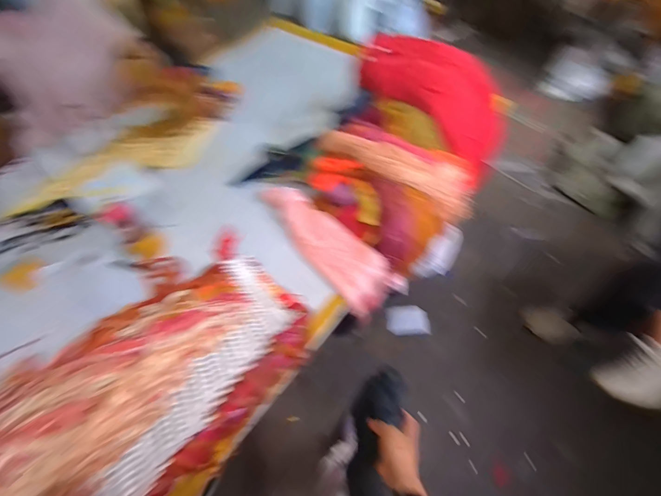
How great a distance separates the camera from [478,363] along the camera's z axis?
124.5 centimetres

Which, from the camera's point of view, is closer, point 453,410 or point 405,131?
point 405,131

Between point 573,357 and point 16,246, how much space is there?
1787mm

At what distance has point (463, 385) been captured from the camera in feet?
4.032

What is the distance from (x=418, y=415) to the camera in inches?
47.65

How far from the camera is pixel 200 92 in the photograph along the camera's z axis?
1.139 m

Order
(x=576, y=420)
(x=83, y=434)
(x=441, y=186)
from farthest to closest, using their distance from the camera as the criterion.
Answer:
(x=576, y=420) → (x=441, y=186) → (x=83, y=434)

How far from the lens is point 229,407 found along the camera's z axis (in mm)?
595

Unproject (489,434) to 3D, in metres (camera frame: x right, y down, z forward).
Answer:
(0.582, 0.678, 1.117)

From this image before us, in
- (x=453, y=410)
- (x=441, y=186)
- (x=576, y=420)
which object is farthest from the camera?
(x=453, y=410)

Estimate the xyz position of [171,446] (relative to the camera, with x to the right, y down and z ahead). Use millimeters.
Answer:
(-287, 357, 551)

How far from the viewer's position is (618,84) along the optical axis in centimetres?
202.8

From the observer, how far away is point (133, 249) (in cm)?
81.8

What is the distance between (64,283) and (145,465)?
0.562 meters

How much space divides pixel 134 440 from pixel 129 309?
0.972 ft

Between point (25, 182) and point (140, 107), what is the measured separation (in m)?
0.456

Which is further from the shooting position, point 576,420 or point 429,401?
point 429,401

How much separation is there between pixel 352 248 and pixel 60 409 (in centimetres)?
69.9

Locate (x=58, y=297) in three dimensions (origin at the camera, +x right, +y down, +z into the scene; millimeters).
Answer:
(-733, 135, 826)

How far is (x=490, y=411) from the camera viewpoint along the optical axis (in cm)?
114.7

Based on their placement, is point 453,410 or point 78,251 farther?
point 453,410

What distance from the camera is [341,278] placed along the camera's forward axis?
2.671ft

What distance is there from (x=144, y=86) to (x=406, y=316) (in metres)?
1.336
